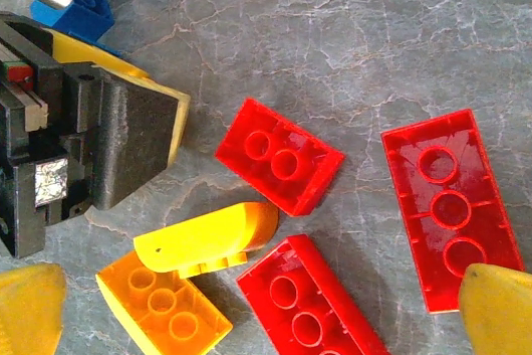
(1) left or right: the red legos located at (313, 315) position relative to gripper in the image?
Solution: right
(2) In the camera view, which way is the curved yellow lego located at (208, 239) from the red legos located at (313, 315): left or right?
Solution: left
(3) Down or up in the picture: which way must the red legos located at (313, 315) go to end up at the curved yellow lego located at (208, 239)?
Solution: up
